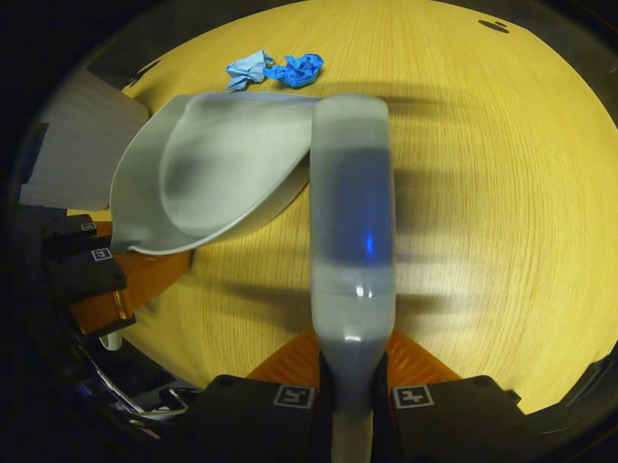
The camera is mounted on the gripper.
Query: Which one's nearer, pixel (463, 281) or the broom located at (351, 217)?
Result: The broom located at (351, 217)
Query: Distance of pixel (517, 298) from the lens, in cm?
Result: 10.5 cm
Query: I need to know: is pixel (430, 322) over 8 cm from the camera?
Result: Yes
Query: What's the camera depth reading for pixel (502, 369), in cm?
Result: 10.0 cm
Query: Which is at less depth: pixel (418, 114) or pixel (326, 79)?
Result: Pixel (418, 114)
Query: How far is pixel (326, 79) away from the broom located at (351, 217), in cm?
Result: 16.4 cm
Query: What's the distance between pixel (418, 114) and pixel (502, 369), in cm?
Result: 23.9 cm
